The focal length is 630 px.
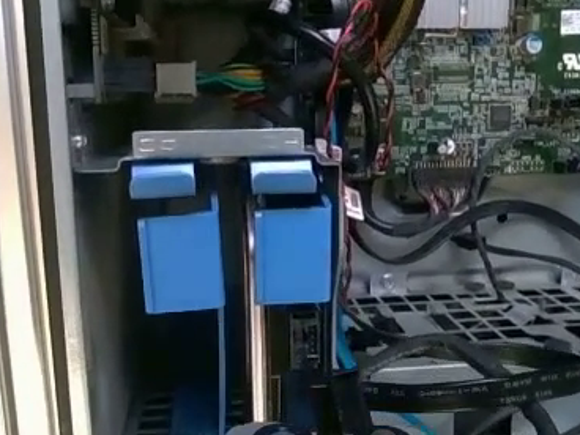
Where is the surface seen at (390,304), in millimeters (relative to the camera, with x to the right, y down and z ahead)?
(48, 42, 306)

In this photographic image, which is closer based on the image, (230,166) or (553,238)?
(230,166)

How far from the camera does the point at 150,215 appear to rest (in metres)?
0.163

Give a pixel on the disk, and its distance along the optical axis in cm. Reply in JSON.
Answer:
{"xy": [273, 342], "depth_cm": 17.4}

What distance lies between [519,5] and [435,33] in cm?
4.5

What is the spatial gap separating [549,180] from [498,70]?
2.70 inches

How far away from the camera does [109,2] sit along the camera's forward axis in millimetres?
172

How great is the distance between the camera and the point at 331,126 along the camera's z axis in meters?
0.254

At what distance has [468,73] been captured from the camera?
1.002 ft

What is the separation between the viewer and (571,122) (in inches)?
12.54

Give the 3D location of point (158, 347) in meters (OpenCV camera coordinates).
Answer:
(-0.064, 0.063, 0.303)

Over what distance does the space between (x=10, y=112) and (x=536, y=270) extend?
287mm

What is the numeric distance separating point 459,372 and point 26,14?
195 millimetres

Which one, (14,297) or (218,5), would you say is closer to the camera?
(218,5)

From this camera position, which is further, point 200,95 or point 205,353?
point 205,353

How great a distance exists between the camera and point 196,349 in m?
0.308

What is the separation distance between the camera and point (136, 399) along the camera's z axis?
0.852ft

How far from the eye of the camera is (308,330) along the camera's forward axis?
6.91 inches
